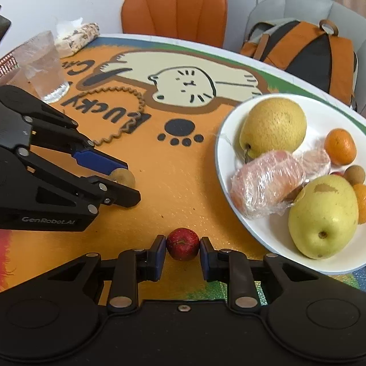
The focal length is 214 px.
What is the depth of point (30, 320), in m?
0.04
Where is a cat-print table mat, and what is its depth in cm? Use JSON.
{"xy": [178, 183], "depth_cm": 21.5}
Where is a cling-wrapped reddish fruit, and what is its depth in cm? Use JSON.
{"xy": [267, 183], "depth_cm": 15.2}
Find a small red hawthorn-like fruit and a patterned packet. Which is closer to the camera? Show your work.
Small red hawthorn-like fruit: pixel (182, 243), depth ≈ 13.8 cm
Patterned packet: pixel (77, 35), depth ≈ 40.9 cm
Compare the depths: 13.8 < 40.9
Closer: small red hawthorn-like fruit
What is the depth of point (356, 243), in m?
0.14
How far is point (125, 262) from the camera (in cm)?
8.5
